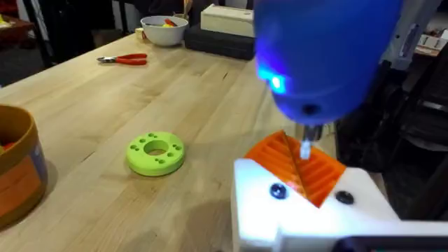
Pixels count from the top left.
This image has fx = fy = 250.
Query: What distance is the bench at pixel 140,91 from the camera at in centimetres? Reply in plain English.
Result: The estimated depth of the bench at pixel 140,91 from the camera is 58.6 cm.
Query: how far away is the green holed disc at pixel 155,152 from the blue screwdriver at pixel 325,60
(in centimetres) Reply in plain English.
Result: The 3D distance between the blue screwdriver at pixel 325,60 and the green holed disc at pixel 155,152 comes to 37.0 cm.
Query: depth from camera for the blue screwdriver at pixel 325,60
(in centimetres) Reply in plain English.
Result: Along the camera's viewing axis, the blue screwdriver at pixel 325,60 is 7.2 cm out.
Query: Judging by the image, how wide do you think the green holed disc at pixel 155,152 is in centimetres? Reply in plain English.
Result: A gripper closing on the green holed disc at pixel 155,152 needs an opening of about 8.5 cm.
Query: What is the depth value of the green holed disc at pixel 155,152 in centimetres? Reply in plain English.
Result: Seen from the camera, the green holed disc at pixel 155,152 lies at a depth of 41.1 cm.
